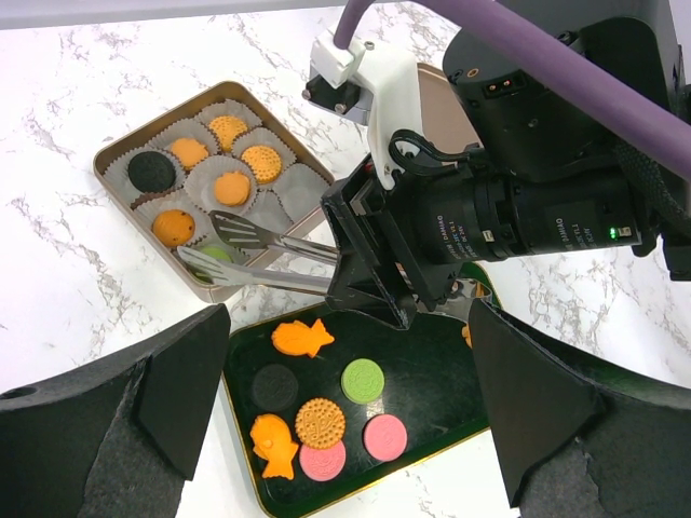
vertically in the picture, does the dark green tray @ <425, 362> go down or up to reach the orange biscuit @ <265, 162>?
Up.
In terms of the image's left and right, which way does the dark green tray @ <425, 362> go to reach the black disc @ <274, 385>?
Left.
Is the gripper to the left or right of the orange biscuit in the image?
Right.
To drag the black disc across to the orange biscuit, does it go up or down in the image?
Up.
